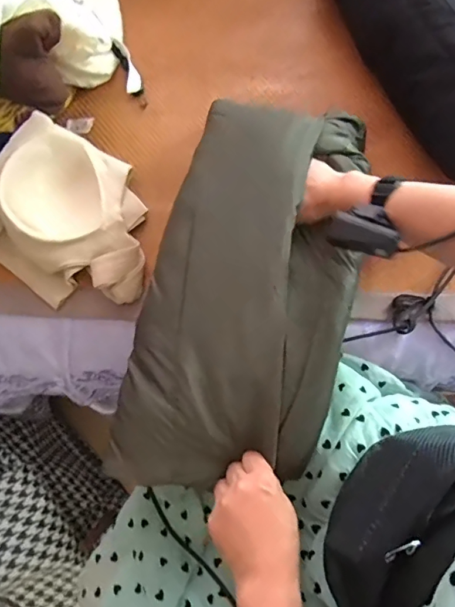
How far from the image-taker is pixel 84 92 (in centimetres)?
71.5

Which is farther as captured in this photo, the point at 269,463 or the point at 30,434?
the point at 30,434

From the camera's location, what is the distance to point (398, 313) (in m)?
0.589

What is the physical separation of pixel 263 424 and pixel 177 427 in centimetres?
8.8

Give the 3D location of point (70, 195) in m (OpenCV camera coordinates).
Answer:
(-0.205, -0.141, 0.619)

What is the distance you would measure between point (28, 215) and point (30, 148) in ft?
0.295

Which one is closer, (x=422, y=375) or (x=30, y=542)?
(x=422, y=375)

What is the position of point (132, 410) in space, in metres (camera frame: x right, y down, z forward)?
(-0.101, 0.115, 0.509)

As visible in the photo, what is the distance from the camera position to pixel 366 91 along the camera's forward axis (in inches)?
26.97

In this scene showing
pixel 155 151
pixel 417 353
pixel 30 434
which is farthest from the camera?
pixel 30 434

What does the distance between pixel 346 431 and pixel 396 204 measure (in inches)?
9.70

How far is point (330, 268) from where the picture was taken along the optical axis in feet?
1.755

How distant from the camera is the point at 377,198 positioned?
47.3cm

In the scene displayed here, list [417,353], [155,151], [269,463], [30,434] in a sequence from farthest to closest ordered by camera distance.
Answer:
[30,434] → [155,151] → [417,353] → [269,463]

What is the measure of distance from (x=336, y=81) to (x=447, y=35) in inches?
6.84

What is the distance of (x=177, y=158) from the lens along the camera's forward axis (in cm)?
66.9

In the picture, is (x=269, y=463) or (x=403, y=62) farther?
(x=403, y=62)

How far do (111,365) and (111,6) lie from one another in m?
0.555

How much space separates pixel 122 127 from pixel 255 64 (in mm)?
226

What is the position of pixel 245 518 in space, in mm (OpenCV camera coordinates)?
(17, 194, 426)

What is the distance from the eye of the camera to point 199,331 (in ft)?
1.617

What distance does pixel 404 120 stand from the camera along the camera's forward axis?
2.163ft

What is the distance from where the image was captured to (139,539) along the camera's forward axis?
56.9 cm
